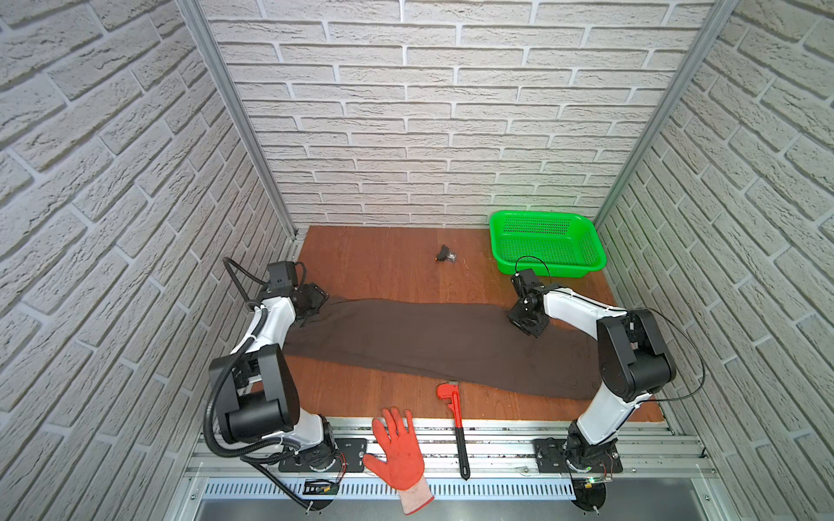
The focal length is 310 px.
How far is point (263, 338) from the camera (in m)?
0.49
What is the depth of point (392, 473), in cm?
72.2
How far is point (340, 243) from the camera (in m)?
1.21
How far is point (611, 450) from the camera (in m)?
0.69
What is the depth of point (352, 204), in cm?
118.8
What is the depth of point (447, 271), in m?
1.13
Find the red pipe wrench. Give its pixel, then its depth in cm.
(448, 391), 84.2 cm
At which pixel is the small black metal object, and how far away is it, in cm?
(444, 254), 115.5 cm
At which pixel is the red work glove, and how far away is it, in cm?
(403, 469), 72.6 cm
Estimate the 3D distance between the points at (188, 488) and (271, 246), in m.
0.71
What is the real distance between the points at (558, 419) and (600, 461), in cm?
13.1
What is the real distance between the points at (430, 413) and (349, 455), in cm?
21.6
